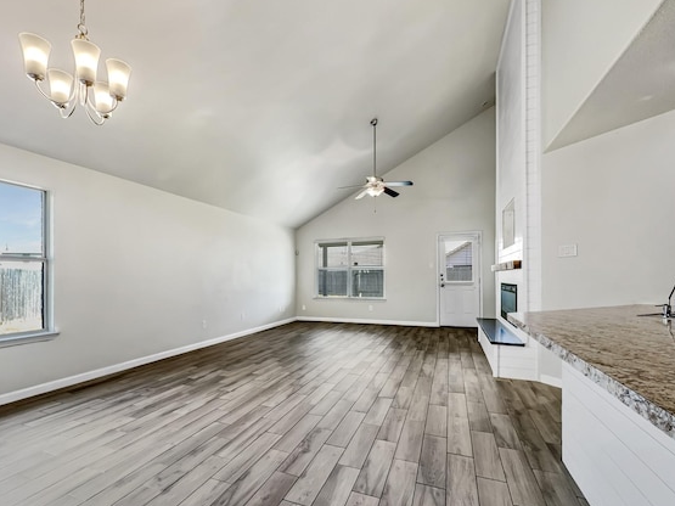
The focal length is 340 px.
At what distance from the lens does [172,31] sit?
265 centimetres

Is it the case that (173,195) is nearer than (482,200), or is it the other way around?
(173,195)

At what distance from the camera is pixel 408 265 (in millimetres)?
7721

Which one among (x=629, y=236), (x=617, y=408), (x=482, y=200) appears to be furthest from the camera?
(x=482, y=200)

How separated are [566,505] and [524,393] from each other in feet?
5.86

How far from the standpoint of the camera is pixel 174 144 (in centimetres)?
394

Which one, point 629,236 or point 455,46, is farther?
point 455,46

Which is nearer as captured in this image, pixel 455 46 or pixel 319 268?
pixel 455 46

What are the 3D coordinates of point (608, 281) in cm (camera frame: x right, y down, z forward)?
(251, 27, 330)

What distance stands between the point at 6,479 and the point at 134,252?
2.79 metres

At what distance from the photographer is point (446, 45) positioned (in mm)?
4554

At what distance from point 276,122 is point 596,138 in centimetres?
345

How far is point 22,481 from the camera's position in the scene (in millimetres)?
1905

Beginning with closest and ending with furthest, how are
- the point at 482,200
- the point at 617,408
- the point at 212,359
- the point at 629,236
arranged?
the point at 617,408
the point at 629,236
the point at 212,359
the point at 482,200

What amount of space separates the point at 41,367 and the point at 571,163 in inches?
226

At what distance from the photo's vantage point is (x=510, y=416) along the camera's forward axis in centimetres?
290

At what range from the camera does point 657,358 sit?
0.96 meters

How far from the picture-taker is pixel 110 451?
2.23 metres

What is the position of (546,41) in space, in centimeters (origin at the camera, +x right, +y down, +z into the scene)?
(220, -223, 373)

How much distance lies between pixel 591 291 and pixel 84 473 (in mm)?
4351

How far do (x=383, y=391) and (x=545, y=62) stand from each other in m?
3.85

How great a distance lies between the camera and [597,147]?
3371 mm

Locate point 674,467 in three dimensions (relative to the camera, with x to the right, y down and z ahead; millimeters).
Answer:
(1094, 701, 1163)
